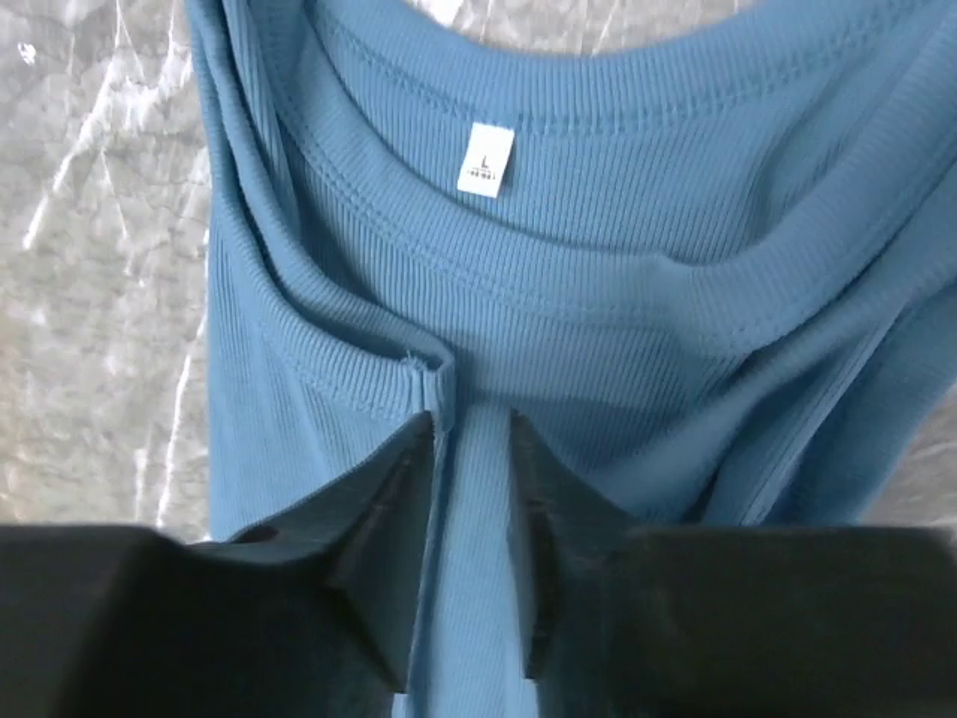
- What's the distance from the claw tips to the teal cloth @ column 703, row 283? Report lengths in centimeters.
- 6.6 centimeters
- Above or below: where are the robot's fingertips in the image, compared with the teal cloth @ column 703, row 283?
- below
